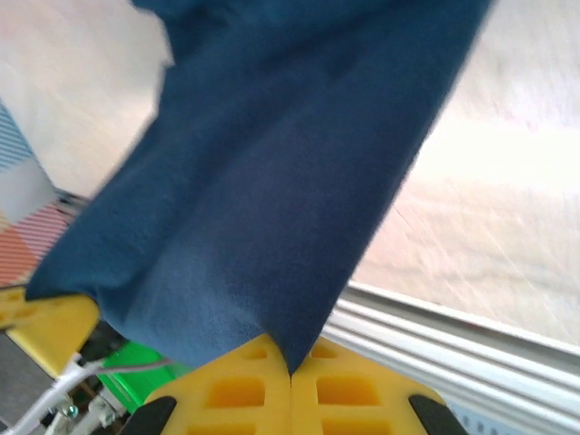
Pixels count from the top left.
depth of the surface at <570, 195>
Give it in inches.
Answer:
It's about 7.4 in away.
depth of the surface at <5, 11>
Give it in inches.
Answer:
It's about 15.2 in away.
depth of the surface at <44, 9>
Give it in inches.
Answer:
It's about 13.6 in away.
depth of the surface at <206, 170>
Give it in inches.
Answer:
It's about 7.2 in away.
